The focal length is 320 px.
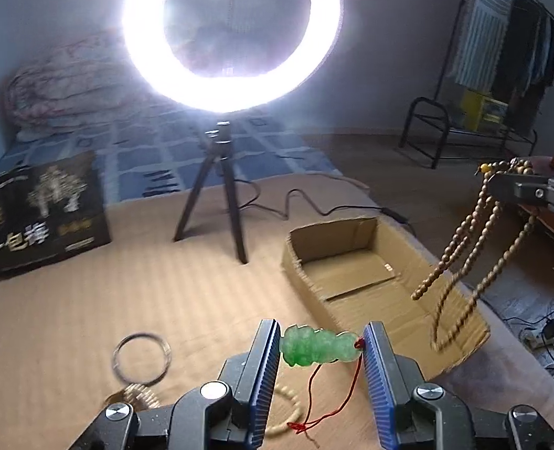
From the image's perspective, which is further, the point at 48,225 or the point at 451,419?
the point at 48,225

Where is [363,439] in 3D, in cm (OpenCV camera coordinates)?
(8.1, 21.6, 26.5)

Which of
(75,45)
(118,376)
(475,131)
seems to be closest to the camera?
(118,376)

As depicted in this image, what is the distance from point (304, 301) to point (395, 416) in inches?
13.47

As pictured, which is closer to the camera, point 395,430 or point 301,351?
point 395,430

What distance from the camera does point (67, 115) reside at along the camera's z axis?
2.909 ft

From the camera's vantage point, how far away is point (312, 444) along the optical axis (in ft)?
0.85

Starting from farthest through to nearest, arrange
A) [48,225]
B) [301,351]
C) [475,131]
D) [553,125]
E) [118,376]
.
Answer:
[553,125] → [475,131] → [48,225] → [118,376] → [301,351]

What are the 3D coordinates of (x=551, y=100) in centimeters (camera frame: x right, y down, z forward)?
(236.6, -118.3, 192.8)

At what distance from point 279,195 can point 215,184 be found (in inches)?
5.63

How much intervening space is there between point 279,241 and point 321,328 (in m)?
0.19

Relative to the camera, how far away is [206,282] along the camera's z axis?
435 millimetres

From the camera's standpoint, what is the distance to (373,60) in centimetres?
179.2

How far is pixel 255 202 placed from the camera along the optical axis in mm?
612

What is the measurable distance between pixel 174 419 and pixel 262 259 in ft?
1.38

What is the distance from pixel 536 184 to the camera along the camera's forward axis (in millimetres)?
137

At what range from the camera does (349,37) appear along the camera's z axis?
65.23 inches

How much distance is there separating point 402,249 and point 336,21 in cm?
33.6

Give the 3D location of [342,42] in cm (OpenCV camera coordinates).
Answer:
(35.0, -108.9, 166.4)

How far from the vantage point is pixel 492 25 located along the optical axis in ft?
4.60

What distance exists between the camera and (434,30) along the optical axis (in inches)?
69.19

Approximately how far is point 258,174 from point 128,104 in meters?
0.63

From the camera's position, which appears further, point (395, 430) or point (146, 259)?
point (146, 259)
